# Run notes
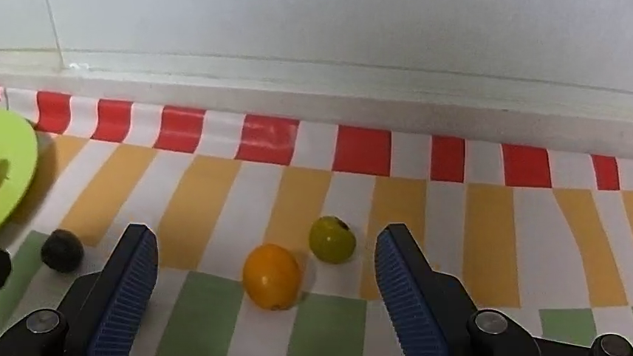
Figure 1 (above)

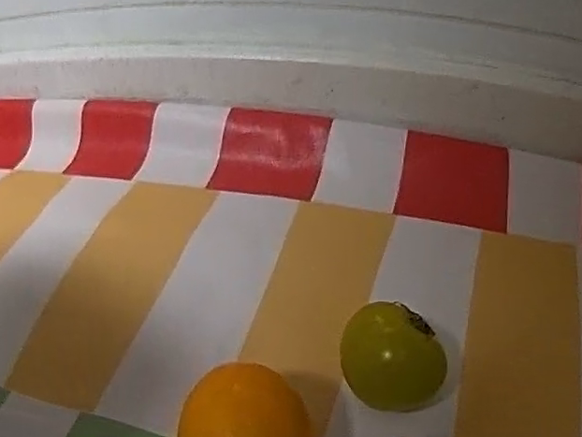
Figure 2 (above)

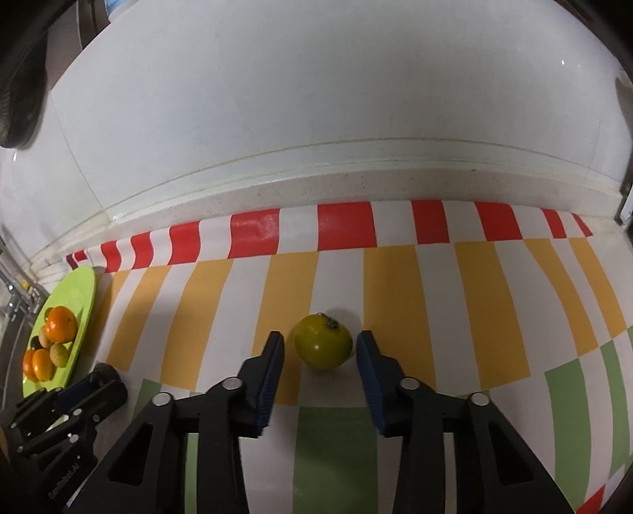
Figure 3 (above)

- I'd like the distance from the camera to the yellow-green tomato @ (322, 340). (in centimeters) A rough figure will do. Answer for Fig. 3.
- About 11 centimeters.
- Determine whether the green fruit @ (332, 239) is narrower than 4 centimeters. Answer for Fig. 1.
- Yes
